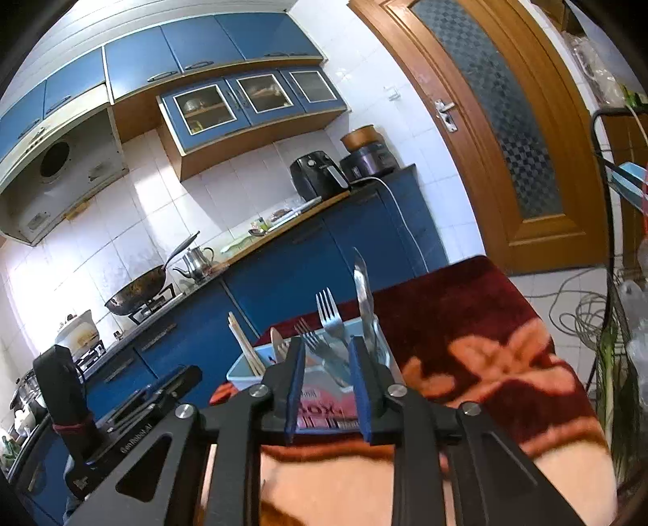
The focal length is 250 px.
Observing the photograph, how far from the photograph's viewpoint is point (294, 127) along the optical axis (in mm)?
1289

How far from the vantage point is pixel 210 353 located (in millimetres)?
735

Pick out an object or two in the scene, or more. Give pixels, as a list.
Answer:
- range hood [61, 182]

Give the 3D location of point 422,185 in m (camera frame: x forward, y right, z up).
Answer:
(1.370, 0.603, 0.587)

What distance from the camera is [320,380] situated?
0.713 ft

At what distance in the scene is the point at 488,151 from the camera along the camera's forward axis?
889 mm

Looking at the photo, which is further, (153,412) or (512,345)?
(512,345)

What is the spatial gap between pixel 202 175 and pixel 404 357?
1346 millimetres

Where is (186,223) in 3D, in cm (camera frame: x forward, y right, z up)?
(112.9, -72.5, 30.0)

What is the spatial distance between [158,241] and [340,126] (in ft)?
4.532

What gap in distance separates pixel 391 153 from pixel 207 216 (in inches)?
45.68

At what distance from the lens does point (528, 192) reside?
0.858 m

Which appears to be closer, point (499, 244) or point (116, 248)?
point (116, 248)

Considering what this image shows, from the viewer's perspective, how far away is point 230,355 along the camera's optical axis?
30.46 inches

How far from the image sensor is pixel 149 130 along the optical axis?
0.952m

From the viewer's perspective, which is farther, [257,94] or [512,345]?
[257,94]

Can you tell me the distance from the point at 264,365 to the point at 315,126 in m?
1.616

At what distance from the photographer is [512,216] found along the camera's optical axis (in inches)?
38.79
